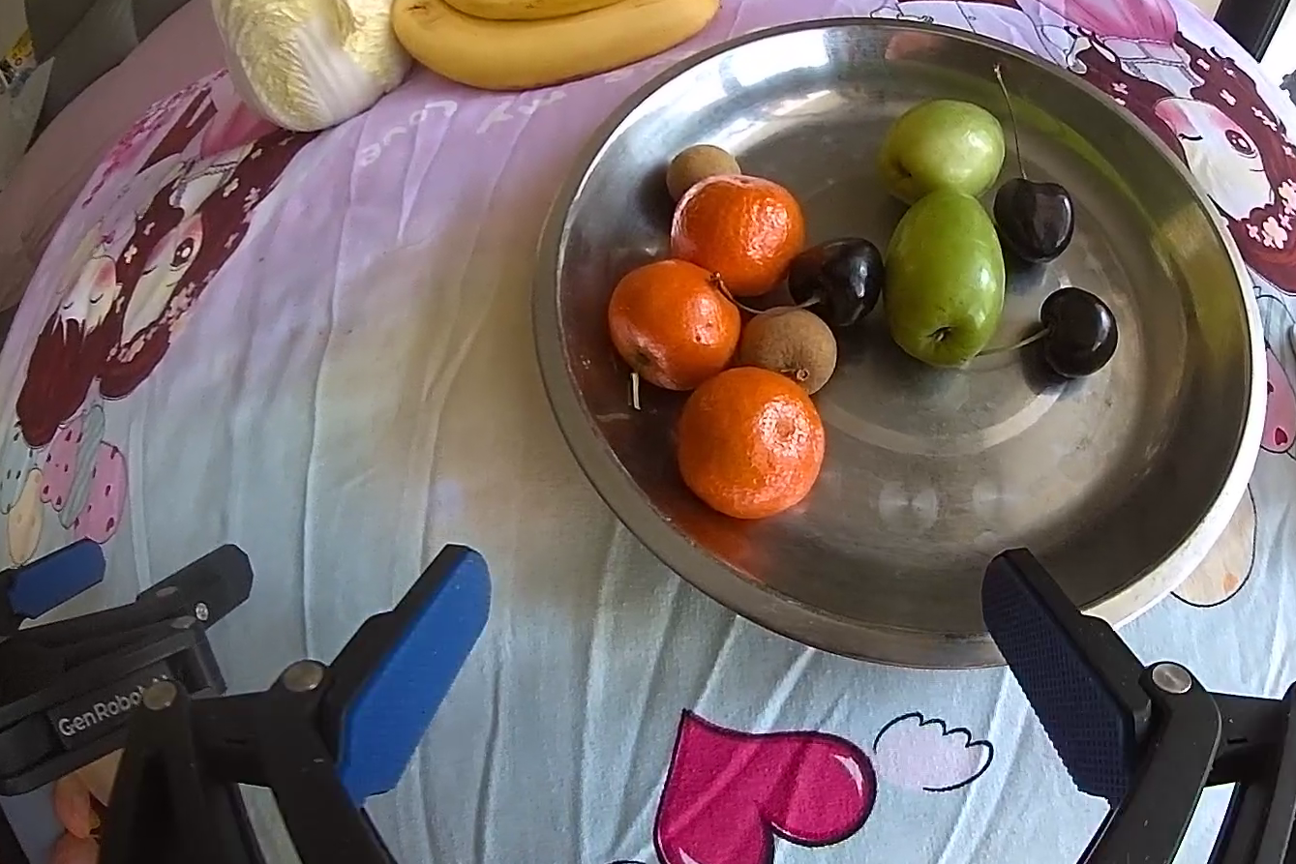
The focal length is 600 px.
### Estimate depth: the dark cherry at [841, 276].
approximately 6.3 inches

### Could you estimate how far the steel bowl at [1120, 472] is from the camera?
approximately 6.0 inches

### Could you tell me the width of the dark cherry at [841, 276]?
approximately 1.1 inches

